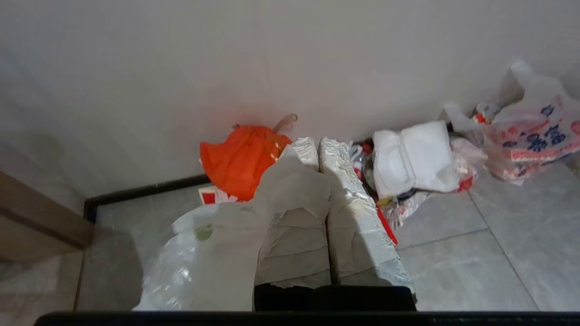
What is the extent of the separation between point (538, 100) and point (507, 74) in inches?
4.37

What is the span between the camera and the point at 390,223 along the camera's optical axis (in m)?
0.897

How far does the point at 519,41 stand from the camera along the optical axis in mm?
761

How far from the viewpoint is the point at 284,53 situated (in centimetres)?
64.2

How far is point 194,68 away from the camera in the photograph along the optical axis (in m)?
0.626

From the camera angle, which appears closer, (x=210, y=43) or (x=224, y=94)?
(x=210, y=43)

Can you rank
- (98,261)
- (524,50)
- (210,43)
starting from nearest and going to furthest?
1. (210,43)
2. (524,50)
3. (98,261)

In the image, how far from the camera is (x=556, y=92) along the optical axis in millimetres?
814

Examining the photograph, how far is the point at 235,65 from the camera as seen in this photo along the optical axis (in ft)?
2.112

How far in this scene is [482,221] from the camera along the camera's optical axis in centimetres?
88.1

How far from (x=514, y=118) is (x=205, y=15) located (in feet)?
2.819

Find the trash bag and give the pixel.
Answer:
[213,262]

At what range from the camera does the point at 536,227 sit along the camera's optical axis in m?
0.865

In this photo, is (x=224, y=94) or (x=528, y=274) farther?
(x=528, y=274)

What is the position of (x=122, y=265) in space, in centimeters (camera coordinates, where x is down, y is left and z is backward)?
(29.9, 50.3, -86.8)

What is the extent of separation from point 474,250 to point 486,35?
58.2cm

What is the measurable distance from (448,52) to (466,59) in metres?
0.075

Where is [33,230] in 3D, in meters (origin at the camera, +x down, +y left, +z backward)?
(0.166, 0.655, -0.739)
